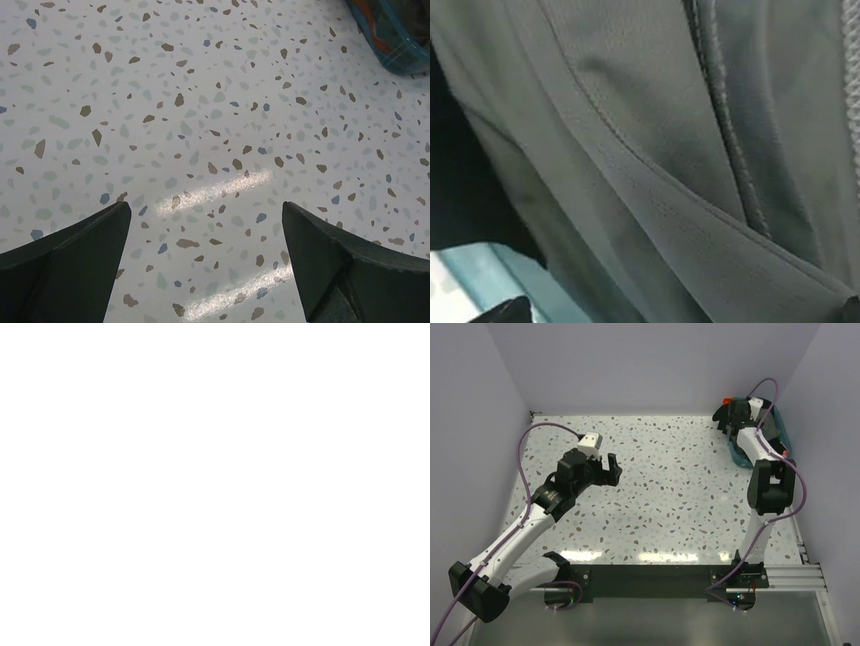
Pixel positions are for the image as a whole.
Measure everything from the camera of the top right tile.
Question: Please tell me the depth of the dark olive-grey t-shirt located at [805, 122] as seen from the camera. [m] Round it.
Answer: 0.16 metres.

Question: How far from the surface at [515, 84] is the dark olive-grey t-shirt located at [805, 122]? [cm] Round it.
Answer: 7 centimetres.

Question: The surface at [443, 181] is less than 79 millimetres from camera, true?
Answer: Nope.

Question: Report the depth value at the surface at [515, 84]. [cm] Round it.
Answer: 16 centimetres.

